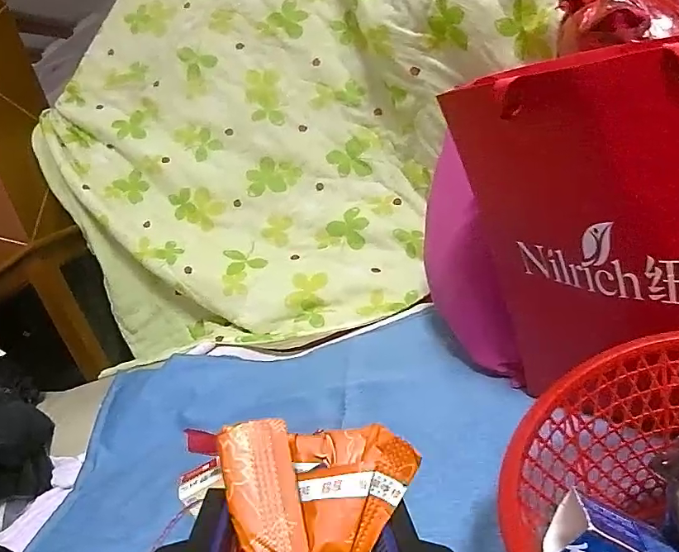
What margin of depth does point (299, 366) have over point (525, 446)?
Answer: 24.2 in
what is distance of point (502, 2) to the camera
Answer: 25.5 in
Find the depth of point (377, 200).
Answer: 44.3 in
